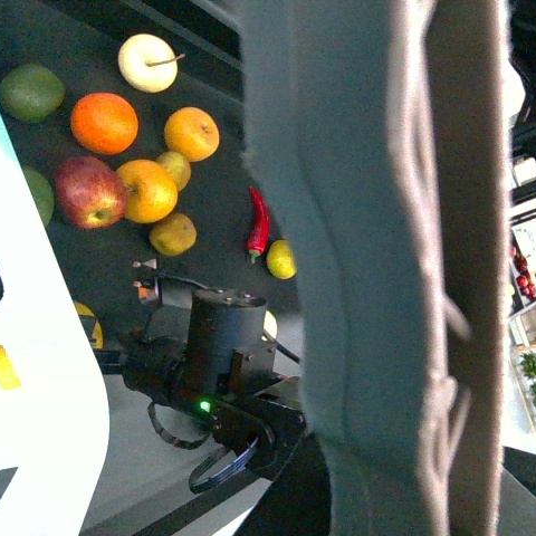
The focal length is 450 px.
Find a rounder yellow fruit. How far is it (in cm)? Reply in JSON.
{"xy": [280, 259], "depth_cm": 77.9}
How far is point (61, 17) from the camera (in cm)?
59.8
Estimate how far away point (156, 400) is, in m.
0.39
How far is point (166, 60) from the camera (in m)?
0.65
